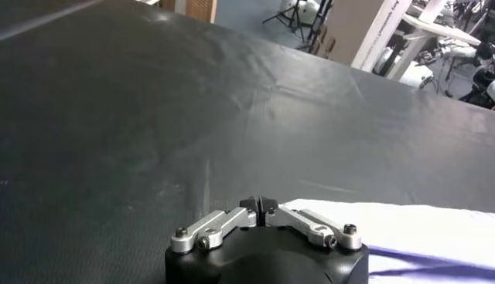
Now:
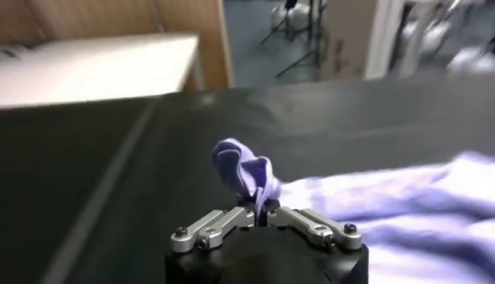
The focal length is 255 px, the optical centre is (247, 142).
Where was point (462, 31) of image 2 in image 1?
[441, 83]
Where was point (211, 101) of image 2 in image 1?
[166, 19]
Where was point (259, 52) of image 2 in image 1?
[257, 29]
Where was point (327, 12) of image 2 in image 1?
[331, 12]
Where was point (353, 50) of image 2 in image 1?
[341, 53]
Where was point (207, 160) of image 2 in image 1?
[126, 63]
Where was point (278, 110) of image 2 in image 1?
[230, 52]
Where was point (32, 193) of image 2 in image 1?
out of view
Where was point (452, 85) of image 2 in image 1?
[406, 95]
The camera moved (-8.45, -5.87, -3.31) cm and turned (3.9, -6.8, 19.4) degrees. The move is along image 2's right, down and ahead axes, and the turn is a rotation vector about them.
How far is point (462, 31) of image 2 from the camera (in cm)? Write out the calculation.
Match in image 1: (441, 83)
Lens distortion: small
Corrected for the turn = (441, 83) rotated by (-3.9, 6.8, -19.4) degrees = (456, 25)
Parallax in x = 456 - 462 = -6 px, too small to triangulate
Depth ≈ 291.0 cm
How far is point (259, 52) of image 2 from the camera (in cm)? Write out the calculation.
Match in image 1: (257, 29)
Lens distortion: small
Corrected for the turn = (257, 29) rotated by (-3.9, 6.8, -19.4) degrees = (252, 47)
Parallax in x = 252 - 259 = -7 px, too small to triangulate
Depth ≈ 300.9 cm
